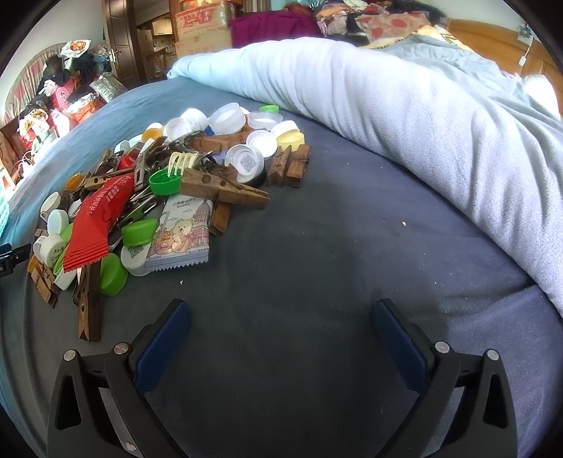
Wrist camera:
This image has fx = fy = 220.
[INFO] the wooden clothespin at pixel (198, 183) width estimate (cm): 1.5
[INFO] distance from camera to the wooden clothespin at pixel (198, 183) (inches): 4.8
